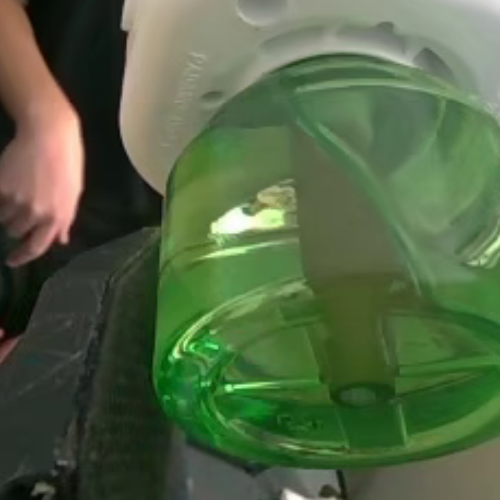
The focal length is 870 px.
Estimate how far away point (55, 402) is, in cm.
6.9
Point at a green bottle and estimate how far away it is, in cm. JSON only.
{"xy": [363, 315], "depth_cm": 7.8}
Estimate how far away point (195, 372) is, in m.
0.08
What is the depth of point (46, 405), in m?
0.07
